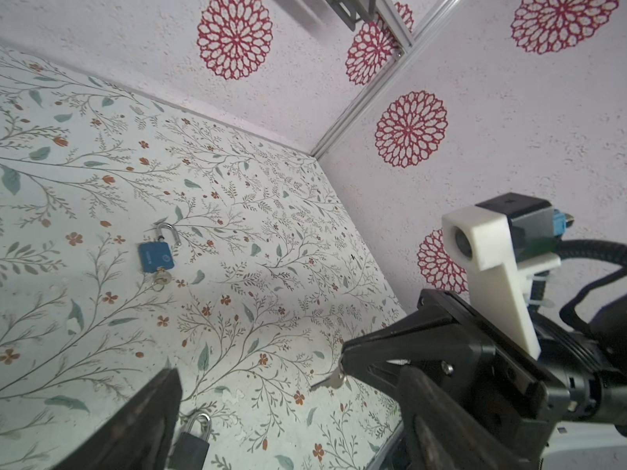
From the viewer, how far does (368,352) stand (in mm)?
181

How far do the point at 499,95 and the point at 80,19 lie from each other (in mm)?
890

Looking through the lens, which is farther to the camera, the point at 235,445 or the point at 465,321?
the point at 235,445

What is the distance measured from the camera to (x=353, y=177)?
92.3 centimetres

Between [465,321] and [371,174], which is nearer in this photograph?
[465,321]

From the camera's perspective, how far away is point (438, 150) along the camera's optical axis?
76.8cm

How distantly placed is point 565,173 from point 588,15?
0.300 meters

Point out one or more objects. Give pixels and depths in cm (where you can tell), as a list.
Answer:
- silver key [328,382]
- blue padlock [155,257]: 32.7 cm
- black padlock [189,445]: 25.3 cm

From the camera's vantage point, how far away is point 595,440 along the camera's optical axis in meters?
0.210

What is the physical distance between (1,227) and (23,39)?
1.171ft

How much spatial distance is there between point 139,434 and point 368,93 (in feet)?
3.131

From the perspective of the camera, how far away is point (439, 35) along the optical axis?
0.757 meters

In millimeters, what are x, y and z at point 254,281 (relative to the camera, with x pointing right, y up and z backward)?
(-103, -74, -438)

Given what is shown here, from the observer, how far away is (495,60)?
686 mm

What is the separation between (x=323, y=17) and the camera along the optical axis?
2.017 feet

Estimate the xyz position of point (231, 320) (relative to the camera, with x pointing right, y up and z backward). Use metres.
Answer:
(-0.120, -0.116, -0.371)

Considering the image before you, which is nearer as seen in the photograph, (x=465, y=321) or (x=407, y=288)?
(x=465, y=321)

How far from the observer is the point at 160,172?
1.390ft
